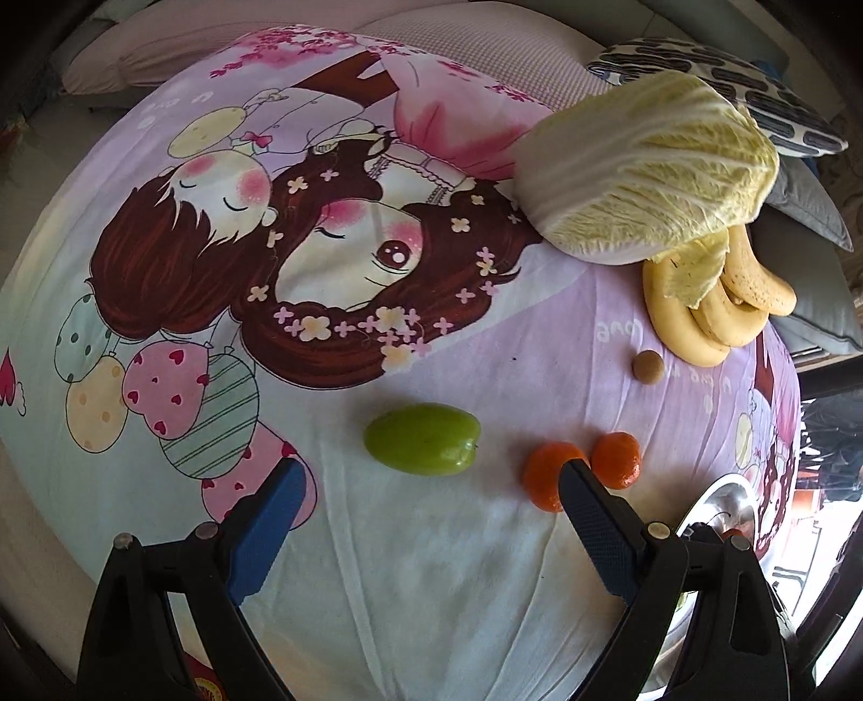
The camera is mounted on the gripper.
Vertical direction in the photo, the cartoon-printed pink cloth located at column 298, row 247 to the tangerine located at column 540, row 475: down.
If the robot picked up the cartoon-printed pink cloth located at column 298, row 247, it would carry it to the tangerine located at column 540, row 475 by moving it to the right in the frame.
In this shot, the vertical image direction of the cartoon-printed pink cloth located at column 298, row 247 with respect to the green fruit located at column 418, row 439 is up.
